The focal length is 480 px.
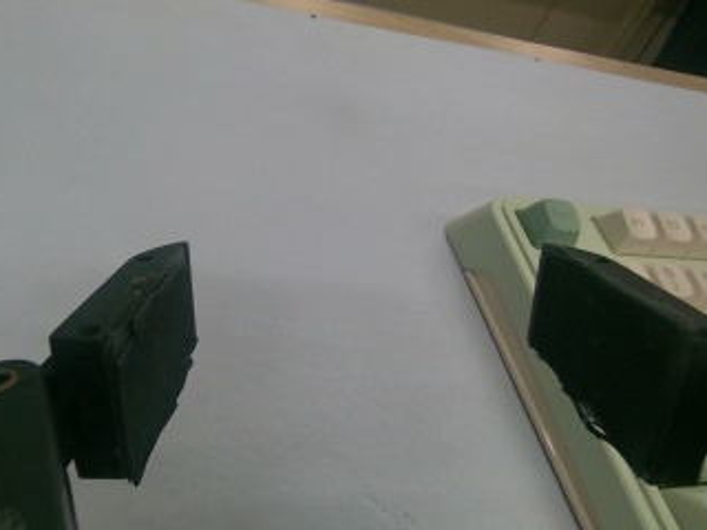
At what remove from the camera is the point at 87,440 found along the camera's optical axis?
0.064m

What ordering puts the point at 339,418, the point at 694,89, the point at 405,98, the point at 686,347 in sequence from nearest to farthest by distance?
1. the point at 686,347
2. the point at 339,418
3. the point at 405,98
4. the point at 694,89

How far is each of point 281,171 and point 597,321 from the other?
6.28 inches

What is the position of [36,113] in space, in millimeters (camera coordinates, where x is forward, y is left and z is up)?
(192, 135, 65)

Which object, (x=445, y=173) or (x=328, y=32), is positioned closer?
(x=445, y=173)

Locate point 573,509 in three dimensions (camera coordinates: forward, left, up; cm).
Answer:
(14.8, -6.5, -7.3)

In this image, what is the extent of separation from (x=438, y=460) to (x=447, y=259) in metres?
0.090

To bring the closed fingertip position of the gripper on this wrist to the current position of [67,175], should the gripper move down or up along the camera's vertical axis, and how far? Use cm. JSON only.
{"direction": "up", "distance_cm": 3.7}

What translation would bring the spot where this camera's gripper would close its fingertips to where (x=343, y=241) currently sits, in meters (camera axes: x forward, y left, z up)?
(0.086, 0.005, 0.012)

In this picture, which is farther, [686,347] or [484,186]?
[484,186]

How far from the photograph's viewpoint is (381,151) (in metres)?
0.253

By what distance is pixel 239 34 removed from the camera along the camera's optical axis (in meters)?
0.298

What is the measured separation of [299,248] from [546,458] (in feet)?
0.367

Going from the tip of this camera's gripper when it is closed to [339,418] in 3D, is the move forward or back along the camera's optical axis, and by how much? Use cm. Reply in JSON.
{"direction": "forward", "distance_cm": 3.3}

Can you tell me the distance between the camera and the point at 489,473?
0.149 metres

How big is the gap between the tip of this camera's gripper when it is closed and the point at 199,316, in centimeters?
6.7

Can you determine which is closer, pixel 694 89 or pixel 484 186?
pixel 484 186

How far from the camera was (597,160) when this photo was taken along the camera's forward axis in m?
0.322

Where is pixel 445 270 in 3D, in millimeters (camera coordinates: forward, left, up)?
(205, -38, -2)

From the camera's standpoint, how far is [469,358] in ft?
0.581

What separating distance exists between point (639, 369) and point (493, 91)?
12.17 inches

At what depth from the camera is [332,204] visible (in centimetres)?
21.3

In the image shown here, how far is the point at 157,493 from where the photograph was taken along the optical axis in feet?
0.378

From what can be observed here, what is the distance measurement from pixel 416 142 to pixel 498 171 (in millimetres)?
49

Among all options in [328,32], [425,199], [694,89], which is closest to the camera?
[425,199]

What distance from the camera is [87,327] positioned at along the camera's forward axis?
63 millimetres

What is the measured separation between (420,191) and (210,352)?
0.137 meters
